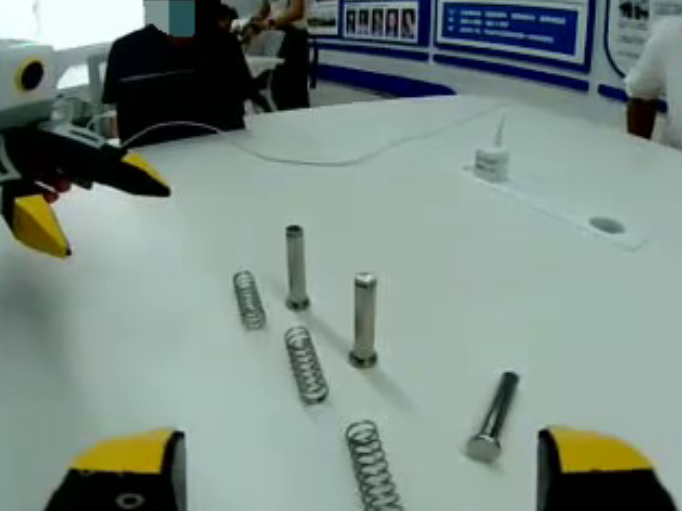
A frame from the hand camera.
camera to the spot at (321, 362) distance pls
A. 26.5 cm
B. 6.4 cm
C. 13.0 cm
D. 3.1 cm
A
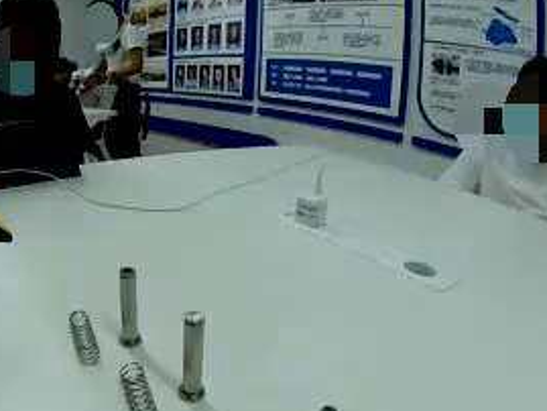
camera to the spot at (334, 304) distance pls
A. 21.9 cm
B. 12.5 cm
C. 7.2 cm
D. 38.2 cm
D
